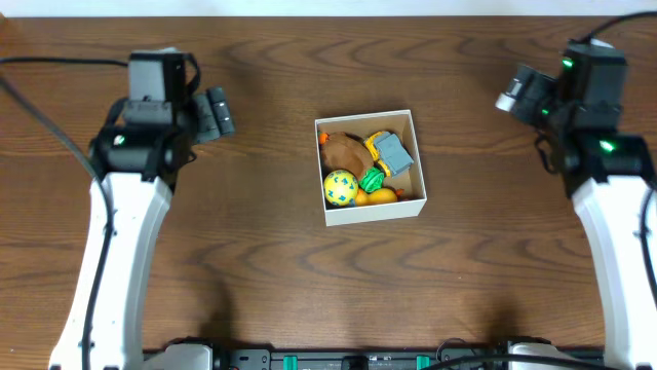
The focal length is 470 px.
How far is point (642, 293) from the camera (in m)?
0.421
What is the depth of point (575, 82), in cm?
52.3
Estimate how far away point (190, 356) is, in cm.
62.9
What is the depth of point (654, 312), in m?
0.412
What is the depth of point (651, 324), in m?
0.408
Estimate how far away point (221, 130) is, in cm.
66.4
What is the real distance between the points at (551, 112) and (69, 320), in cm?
58.3
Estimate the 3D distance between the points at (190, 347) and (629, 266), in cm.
56.2
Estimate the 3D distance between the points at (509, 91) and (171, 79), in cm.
45.1
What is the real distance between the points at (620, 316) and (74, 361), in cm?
48.0
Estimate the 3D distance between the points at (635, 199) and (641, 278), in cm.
7.8
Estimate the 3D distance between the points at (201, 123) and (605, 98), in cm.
48.9
